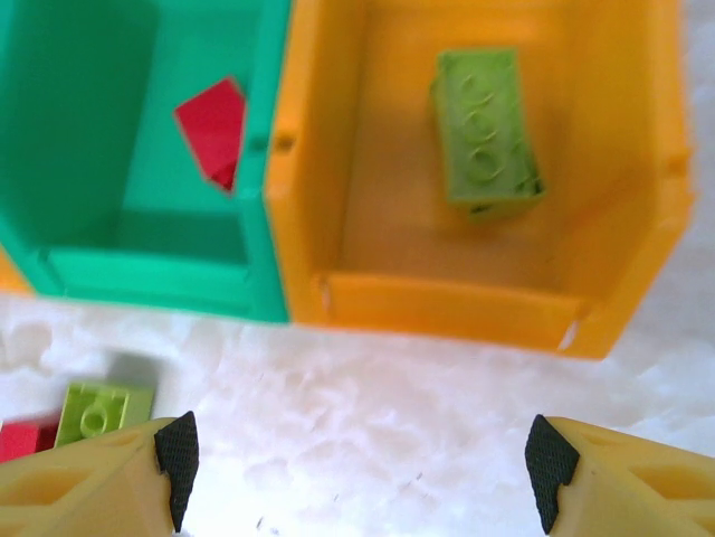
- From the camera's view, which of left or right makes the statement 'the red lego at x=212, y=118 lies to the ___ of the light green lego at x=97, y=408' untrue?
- left
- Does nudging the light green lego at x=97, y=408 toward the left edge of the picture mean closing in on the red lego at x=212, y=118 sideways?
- no
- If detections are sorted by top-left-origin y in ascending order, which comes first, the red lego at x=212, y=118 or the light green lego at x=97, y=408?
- the red lego
